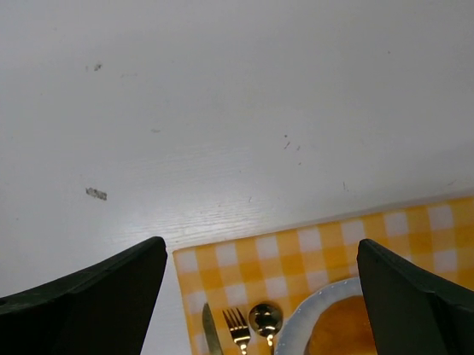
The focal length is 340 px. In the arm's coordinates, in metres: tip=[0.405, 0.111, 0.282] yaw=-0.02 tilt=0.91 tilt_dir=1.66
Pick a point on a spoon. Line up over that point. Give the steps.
Spoon: pixel (264, 316)
Spot straight below the gripper: (299, 224)
Offset right in the picture: about -0.041 m
Offset up in the picture: about -0.109 m
Picture right, in the arm's axes = (cos(yaw), sin(yaw)) = (cos(-0.02), sin(-0.02)) = (1.000, -0.020)
Picture up, in the arm's axes = (-sin(yaw), cos(yaw)) = (0.020, 1.000)
Move = offset right * picture right + offset up * picture up = -0.041 * (1.000, -0.020) + (-0.109) * (0.020, 1.000) = (-0.043, -0.108) m
Goal = tip + move = (0.405, 0.111) + (-0.043, -0.108) = (0.362, 0.003) m
Length of the move = sqrt((-0.043)^2 + (-0.108)^2) = 0.116 m
Lined up already (within 0.02 m)? 0.116 >= 0.02, so no
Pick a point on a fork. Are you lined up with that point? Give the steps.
Fork: pixel (236, 322)
Spot straight below the gripper: (299, 224)
Offset right in the picture: about -0.077 m
Offset up in the picture: about -0.120 m
Picture right, in the arm's axes = (cos(yaw), sin(yaw)) = (cos(-0.02), sin(-0.02)) = (1.000, -0.020)
Picture up, in the arm's axes = (-sin(yaw), cos(yaw)) = (0.020, 1.000)
Move = offset right * picture right + offset up * picture up = -0.077 * (1.000, -0.020) + (-0.120) * (0.020, 1.000) = (-0.079, -0.118) m
Goal = tip + move = (0.405, 0.111) + (-0.079, -0.118) = (0.326, -0.007) m
Length of the move = sqrt((-0.079)^2 + (-0.118)^2) = 0.142 m
Lined up (within 0.02 m)? 0.142 >= 0.02, so no
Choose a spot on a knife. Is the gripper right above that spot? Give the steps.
Knife: pixel (215, 349)
Spot straight below the gripper: (299, 224)
Offset right in the picture: about -0.103 m
Offset up in the picture: about -0.155 m
Picture right, in the arm's axes = (cos(yaw), sin(yaw)) = (cos(-0.02), sin(-0.02)) = (1.000, -0.020)
Picture up, in the arm's axes = (-sin(yaw), cos(yaw)) = (0.020, 1.000)
Move = offset right * picture right + offset up * picture up = -0.103 * (1.000, -0.020) + (-0.155) * (0.020, 1.000) = (-0.106, -0.153) m
Goal = tip + move = (0.405, 0.111) + (-0.106, -0.153) = (0.299, -0.042) m
Length of the move = sqrt((-0.106)^2 + (-0.153)^2) = 0.186 m
Lined up (within 0.02 m)? 0.186 >= 0.02, so no
